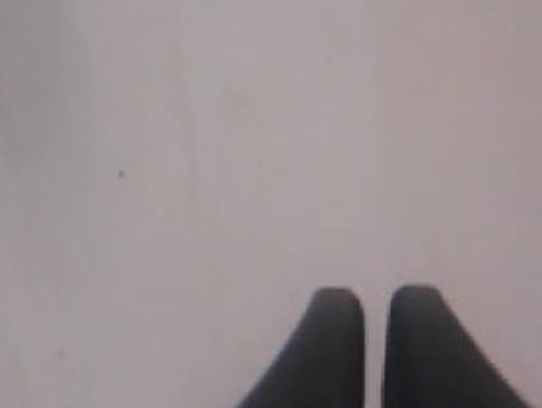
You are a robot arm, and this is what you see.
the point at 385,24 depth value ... 19.9 cm
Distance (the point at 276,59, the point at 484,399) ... 13.2 cm
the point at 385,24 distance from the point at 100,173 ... 7.7 cm
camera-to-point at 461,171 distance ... 20.9 cm
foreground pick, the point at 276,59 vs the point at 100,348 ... the point at 276,59
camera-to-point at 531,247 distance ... 21.3 cm
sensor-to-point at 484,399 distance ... 8.7 cm
